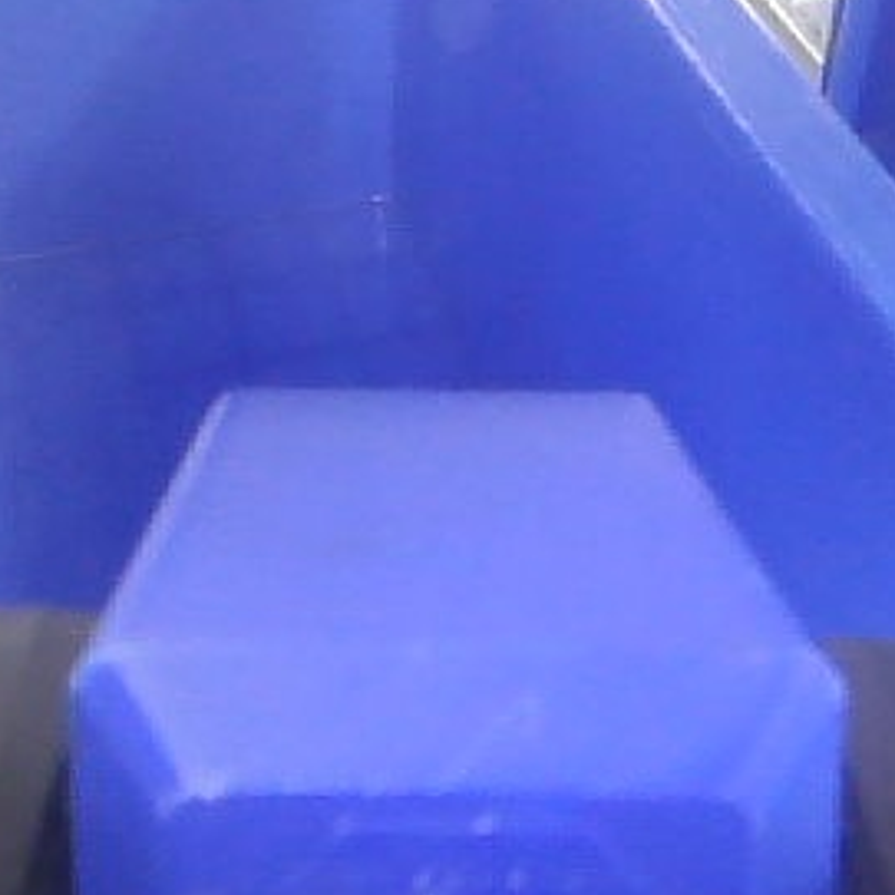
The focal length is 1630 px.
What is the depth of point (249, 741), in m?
0.083
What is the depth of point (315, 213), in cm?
52.0
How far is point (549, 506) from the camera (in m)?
0.106
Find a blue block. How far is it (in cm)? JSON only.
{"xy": [464, 724], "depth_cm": 8.4}
